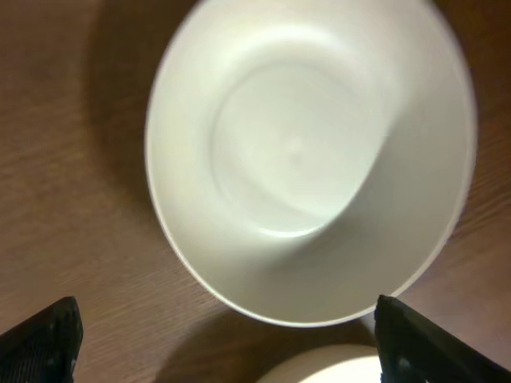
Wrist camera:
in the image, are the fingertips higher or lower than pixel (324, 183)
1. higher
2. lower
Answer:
2.
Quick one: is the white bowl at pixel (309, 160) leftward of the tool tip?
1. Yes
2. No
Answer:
2.
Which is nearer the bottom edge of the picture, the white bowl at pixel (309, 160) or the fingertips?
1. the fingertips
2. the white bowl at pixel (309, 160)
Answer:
1.
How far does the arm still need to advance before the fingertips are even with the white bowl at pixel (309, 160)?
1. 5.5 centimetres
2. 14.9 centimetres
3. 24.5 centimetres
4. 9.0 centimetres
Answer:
2.
